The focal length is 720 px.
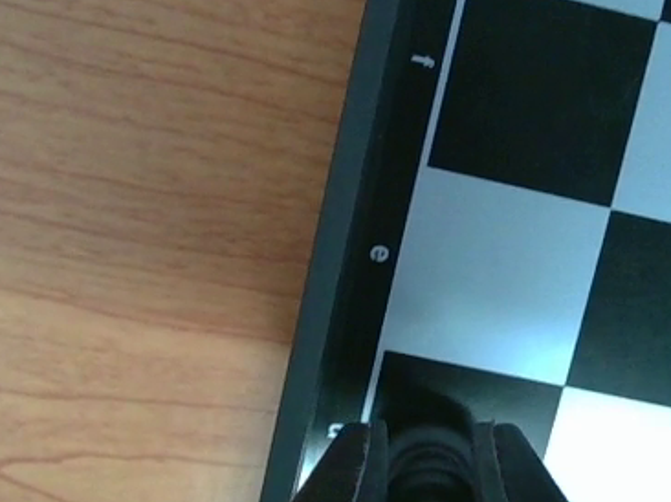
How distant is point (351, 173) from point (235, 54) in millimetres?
34

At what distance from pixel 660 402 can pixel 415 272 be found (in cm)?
4.9

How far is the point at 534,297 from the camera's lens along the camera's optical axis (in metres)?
0.118

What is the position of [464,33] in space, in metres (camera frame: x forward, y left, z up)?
(0.112, -0.021, 0.035)

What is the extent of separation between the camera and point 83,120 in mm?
137

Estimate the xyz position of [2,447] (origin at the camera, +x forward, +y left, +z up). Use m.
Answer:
(0.149, 0.064, -0.038)

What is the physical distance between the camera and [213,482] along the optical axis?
0.482ft

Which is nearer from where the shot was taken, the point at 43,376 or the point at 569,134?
the point at 569,134

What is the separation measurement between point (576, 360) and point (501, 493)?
0.055m

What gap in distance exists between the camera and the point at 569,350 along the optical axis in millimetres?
120

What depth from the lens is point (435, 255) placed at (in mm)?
119

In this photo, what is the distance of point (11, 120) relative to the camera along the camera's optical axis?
0.138m

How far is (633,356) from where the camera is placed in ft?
0.390

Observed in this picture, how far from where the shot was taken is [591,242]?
0.116 meters

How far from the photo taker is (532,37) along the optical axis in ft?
0.364

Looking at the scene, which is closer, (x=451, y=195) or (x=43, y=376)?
(x=451, y=195)

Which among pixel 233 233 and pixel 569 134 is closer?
pixel 569 134

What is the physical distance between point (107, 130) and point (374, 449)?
0.083 metres

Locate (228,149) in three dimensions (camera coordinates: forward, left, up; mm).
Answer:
(135, 19, 19)

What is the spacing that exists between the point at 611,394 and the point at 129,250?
0.092 m

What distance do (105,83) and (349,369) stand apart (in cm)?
6.8
